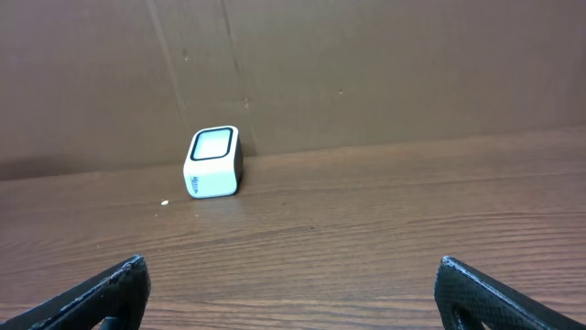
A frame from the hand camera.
### Can you tell how far the point at (527,16) is from the camera? Use a full sentence.
From the lens, the point at (527,16) is about 19.4 inches away.

### Any idea how far the point at (503,168) is from the point at (527,16)? Use a full sentence.
The straight-line distance between the point at (503,168) and the point at (527,16) is 10.3 inches.

### which of the point at (368,89) and the point at (503,168) does the camera see from farther away
Use a full sentence.
Given the point at (368,89) and the point at (503,168), the farther one from the lens is the point at (368,89).

### How far does the camera sit from the point at (553,30)? Use a full sentence.
The image puts the point at (553,30) at a depth of 19.6 inches.

